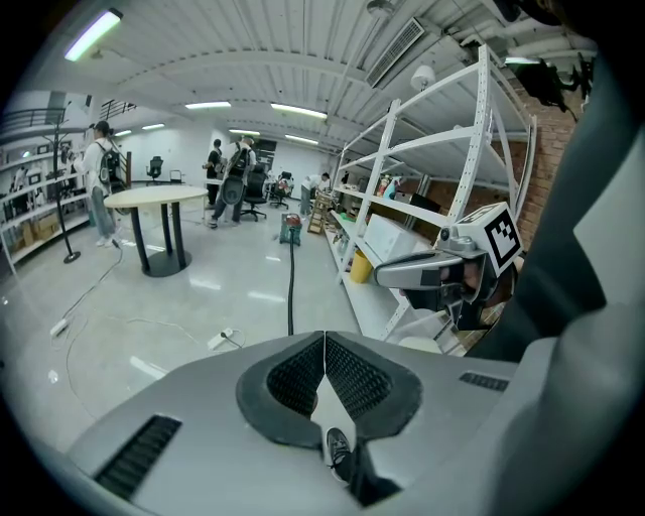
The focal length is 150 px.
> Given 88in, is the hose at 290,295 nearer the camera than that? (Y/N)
Y
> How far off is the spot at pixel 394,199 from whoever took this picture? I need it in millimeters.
1008mm
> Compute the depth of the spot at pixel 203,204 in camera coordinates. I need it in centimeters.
244.4cm
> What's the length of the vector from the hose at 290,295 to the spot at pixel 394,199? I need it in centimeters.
119.2cm
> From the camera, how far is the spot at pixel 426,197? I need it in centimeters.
139.7cm
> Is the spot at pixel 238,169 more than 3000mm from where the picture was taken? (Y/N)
N
